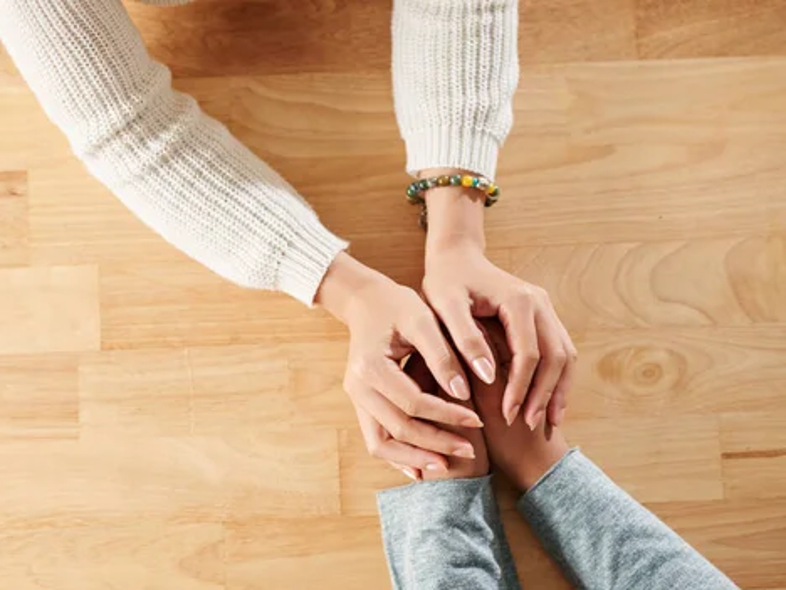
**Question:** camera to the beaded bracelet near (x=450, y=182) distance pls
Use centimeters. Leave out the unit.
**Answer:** 105.6

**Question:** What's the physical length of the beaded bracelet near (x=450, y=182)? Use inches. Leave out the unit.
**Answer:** 2.8

